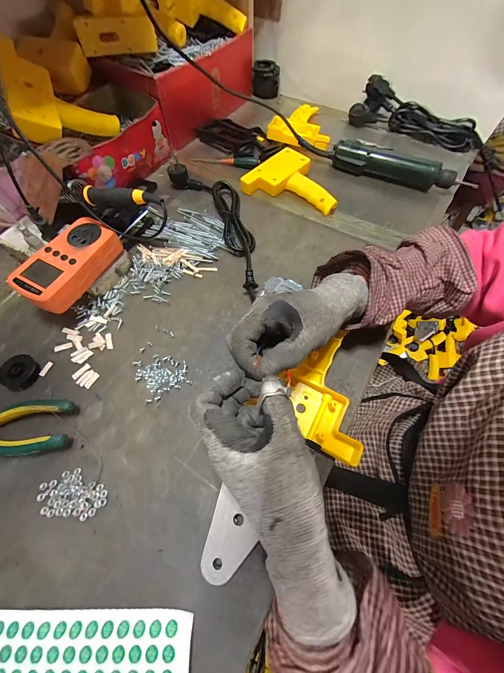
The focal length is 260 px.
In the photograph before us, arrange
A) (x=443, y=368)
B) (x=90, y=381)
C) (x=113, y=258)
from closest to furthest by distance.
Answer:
(x=90, y=381), (x=113, y=258), (x=443, y=368)

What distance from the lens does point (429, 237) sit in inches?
12.67

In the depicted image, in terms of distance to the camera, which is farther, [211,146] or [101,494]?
[211,146]

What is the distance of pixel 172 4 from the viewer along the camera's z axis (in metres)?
0.483

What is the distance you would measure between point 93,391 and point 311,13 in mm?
732

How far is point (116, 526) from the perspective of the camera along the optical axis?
0.245 m

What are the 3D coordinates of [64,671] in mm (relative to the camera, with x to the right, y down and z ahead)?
(-144, 256, 196)

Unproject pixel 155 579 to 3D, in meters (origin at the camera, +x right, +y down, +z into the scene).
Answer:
(-0.085, 0.212, 0.224)

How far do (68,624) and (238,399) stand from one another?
22.7 cm

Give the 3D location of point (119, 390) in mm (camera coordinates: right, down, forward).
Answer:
(-158, 64, 305)

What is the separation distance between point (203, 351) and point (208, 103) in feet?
1.803

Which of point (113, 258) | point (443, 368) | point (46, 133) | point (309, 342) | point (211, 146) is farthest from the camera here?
point (443, 368)

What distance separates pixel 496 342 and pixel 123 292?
0.443 m

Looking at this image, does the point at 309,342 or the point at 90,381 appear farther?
the point at 90,381

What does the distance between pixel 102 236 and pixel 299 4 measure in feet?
1.816

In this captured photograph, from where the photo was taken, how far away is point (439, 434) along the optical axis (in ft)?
0.894

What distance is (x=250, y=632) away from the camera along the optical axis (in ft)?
0.676

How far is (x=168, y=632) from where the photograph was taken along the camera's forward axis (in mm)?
203

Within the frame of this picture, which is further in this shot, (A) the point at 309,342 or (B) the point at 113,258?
(B) the point at 113,258

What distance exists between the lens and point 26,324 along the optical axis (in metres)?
0.345

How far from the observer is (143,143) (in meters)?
0.446

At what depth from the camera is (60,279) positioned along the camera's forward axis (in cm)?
30.0

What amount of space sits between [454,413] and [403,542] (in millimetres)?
183
